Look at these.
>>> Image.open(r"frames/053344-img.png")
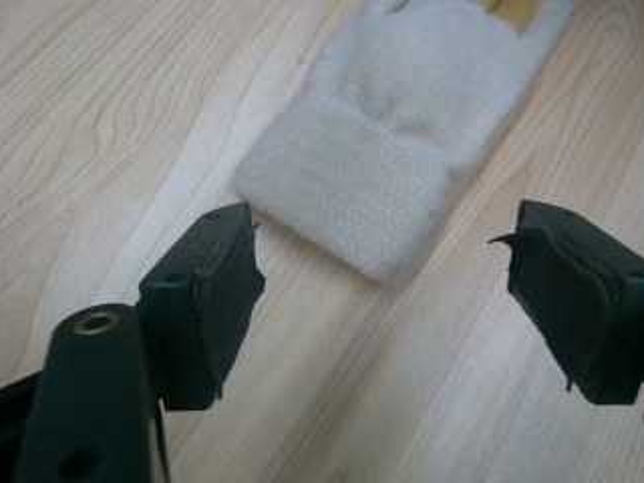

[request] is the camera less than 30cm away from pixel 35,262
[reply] Yes.
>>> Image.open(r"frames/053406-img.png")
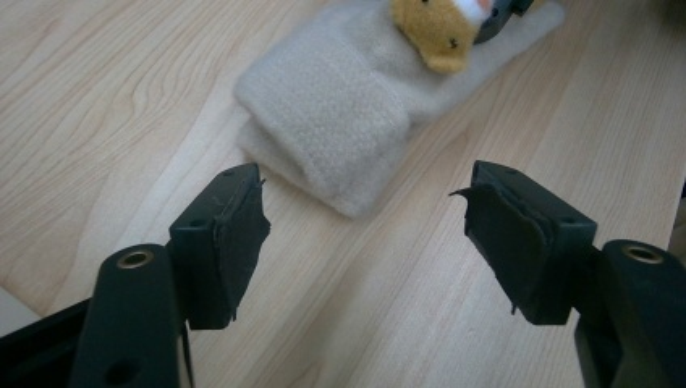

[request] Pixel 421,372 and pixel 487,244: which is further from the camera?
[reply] Pixel 421,372 is deeper.
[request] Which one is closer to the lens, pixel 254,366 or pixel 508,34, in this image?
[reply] Pixel 254,366, it seems.
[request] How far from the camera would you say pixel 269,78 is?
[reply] Maybe 17.0cm.
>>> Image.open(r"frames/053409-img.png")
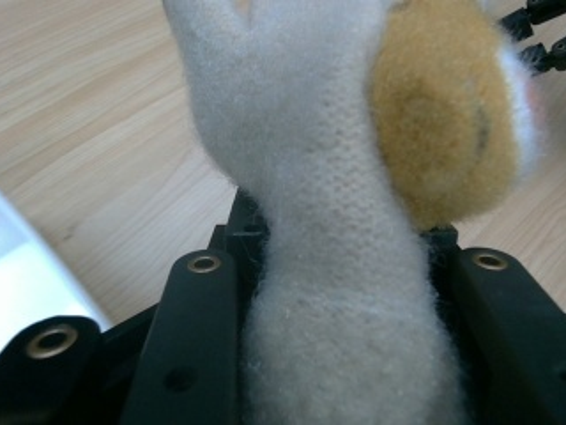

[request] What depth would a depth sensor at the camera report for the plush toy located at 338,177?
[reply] It's roughly 6.8cm from the lens.
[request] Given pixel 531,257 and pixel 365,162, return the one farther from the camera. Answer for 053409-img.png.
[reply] Pixel 531,257 is further.
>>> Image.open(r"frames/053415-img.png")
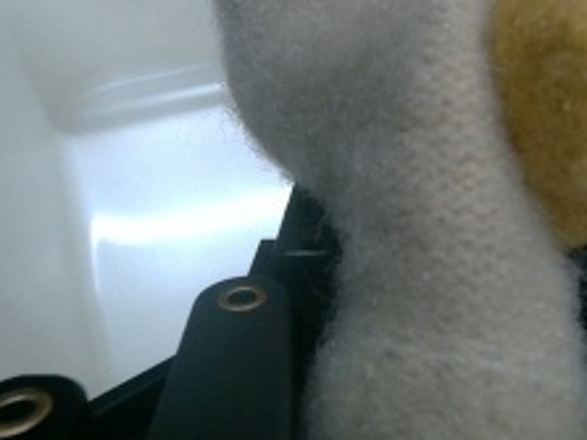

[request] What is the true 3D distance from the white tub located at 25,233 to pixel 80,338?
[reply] 4.9cm
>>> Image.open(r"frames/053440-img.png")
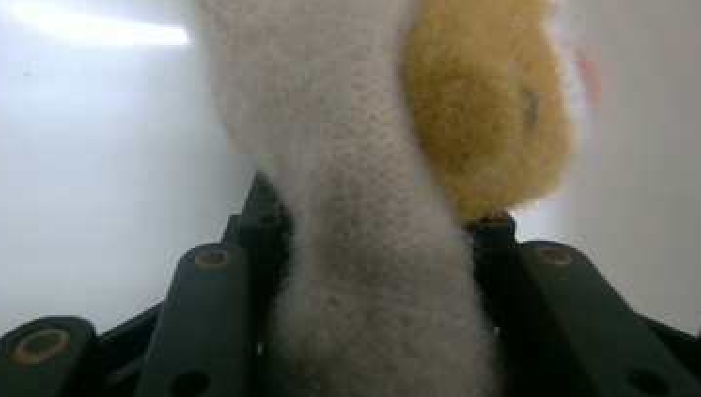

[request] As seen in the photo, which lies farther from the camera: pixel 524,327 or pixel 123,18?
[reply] Looks like pixel 123,18.
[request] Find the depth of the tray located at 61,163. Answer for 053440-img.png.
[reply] Around 11.1cm.
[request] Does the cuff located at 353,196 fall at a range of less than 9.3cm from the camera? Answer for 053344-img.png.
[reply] No.
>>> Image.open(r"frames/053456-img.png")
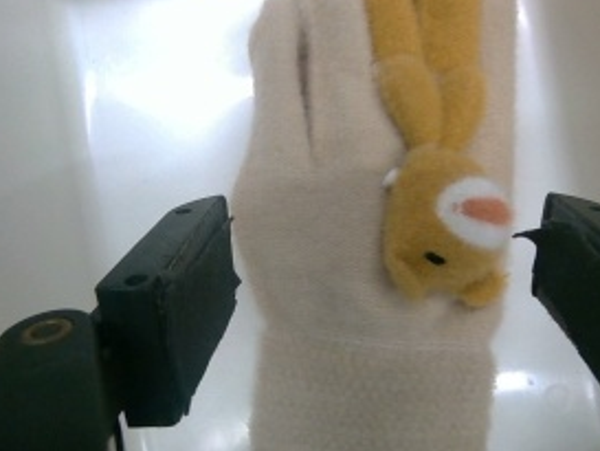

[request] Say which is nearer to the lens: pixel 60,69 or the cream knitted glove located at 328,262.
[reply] I'd say the cream knitted glove located at 328,262.
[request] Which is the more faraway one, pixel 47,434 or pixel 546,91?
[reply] Pixel 546,91, by depth.
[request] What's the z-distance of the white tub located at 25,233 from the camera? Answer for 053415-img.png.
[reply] I'd say 24.1cm.
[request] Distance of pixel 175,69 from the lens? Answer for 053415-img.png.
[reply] It's roughly 30.1cm from the lens.
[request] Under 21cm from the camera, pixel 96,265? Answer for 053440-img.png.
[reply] Yes.
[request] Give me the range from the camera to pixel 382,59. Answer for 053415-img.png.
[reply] Depth: 7.1cm.
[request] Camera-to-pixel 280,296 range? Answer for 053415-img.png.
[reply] 8.1cm.
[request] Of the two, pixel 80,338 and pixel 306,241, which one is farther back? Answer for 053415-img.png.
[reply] Pixel 80,338 is deeper.
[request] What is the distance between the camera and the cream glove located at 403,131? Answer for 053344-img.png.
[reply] It's about 17.1cm away.
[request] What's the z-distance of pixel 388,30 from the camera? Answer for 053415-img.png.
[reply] 7.1cm.
